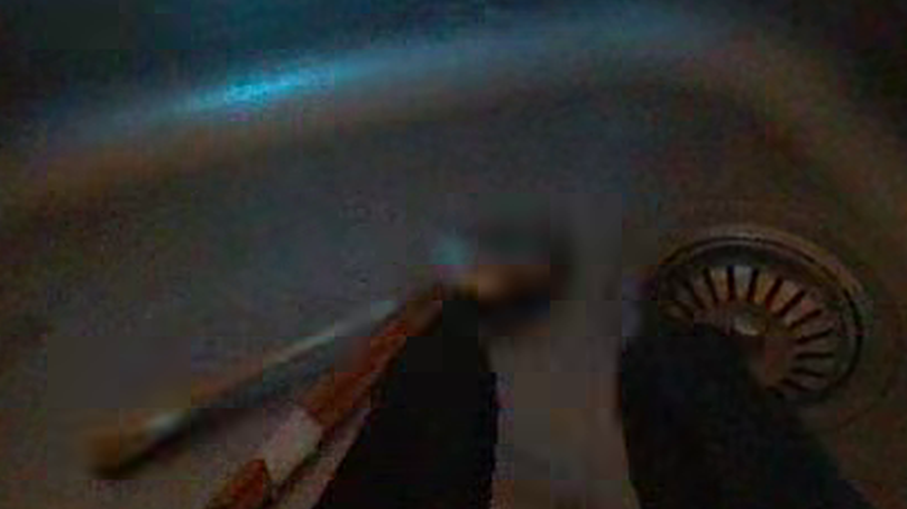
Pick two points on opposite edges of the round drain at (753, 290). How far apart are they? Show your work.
True span ≈ 7.8 cm
Opposite edges: (685, 244), (857, 360)
Apparent span = sqrt((857 - 685)^2 + (360 - 244)^2) = 207 px
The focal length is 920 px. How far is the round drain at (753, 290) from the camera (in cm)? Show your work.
Distance from the camera = focal length * true span / apparent span = 920 * 7.8 / 207 = 34.7 cm
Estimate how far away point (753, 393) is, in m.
0.081
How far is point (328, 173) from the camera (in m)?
0.373
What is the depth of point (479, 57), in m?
0.400
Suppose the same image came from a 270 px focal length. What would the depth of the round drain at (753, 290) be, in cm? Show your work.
Distance from the camera = focal length * true span / apparent span = 270 * 7.8 / 207 = 10.2 cm
